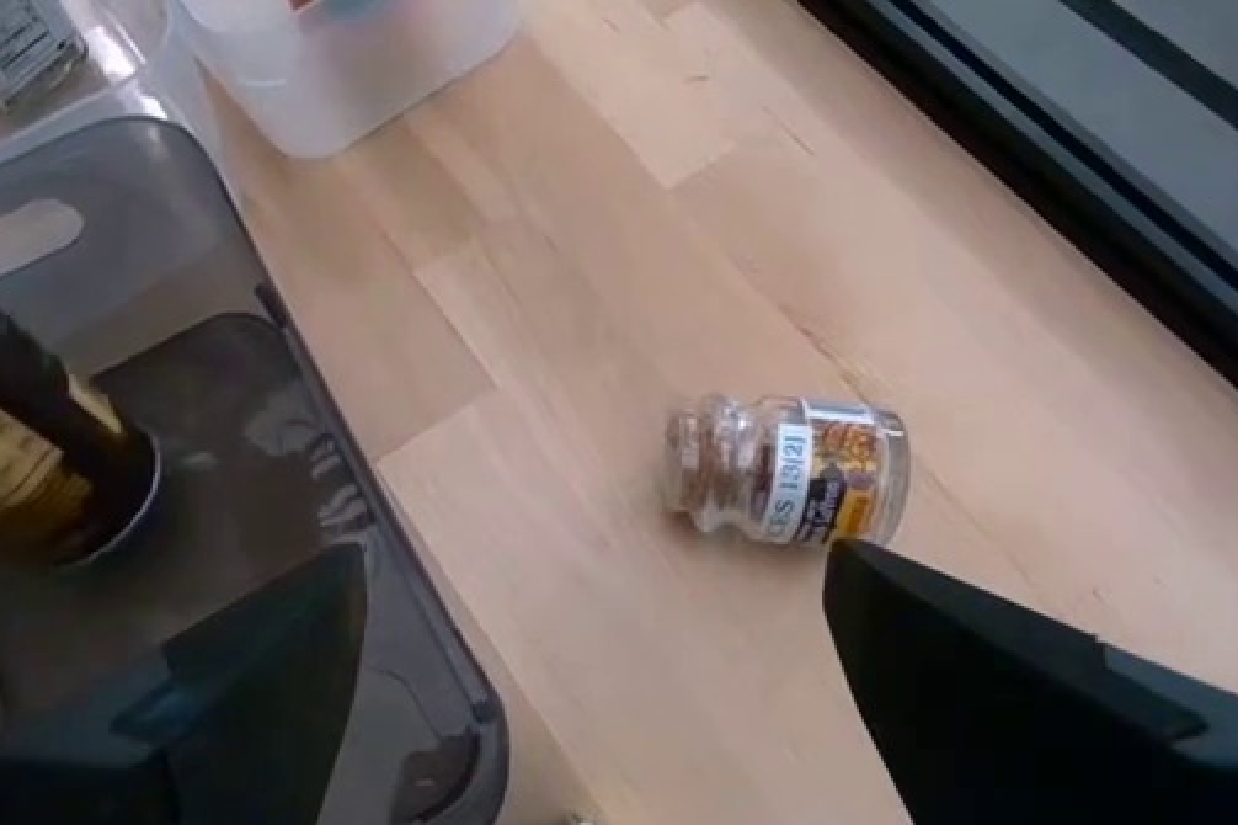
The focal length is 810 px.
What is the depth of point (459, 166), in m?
0.300
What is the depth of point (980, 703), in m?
0.076
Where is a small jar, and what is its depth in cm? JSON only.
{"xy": [786, 466], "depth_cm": 21.1}
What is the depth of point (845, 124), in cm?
30.0
